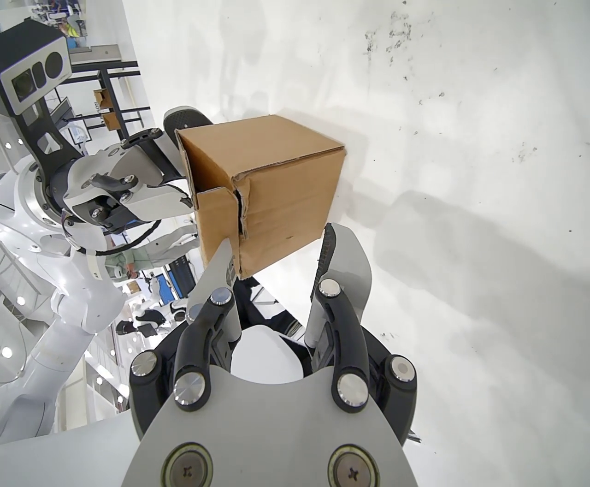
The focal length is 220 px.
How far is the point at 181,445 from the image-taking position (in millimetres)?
50

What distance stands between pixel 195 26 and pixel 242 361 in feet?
1.570

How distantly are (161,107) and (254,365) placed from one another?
528 mm

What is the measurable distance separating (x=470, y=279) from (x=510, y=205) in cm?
4.3

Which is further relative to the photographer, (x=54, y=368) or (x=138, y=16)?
(x=54, y=368)

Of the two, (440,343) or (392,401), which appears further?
(440,343)

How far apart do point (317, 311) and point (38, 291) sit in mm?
6389

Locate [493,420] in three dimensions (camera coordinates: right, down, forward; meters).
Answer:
(0.138, 0.111, 0.122)

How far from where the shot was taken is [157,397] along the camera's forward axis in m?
0.065

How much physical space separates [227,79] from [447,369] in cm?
31.0

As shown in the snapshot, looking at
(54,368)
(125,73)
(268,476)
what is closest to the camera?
(268,476)

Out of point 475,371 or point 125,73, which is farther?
point 125,73

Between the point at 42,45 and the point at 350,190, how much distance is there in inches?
9.70

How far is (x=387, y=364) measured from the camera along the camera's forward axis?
0.071 meters

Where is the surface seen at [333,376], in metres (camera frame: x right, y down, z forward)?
(0.016, 0.037, 0.060)

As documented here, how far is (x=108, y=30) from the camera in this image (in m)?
3.120

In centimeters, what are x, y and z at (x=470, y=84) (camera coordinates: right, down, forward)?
(7.8, -6.3, 7.8)

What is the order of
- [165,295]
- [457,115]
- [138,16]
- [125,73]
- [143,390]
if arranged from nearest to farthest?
[143,390] < [457,115] < [138,16] < [125,73] < [165,295]

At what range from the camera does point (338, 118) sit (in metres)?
0.136

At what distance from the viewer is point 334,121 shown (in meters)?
0.139

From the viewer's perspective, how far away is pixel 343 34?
11.0 centimetres

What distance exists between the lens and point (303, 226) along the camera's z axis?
16.4 centimetres

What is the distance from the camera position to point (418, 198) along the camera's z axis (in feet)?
0.377
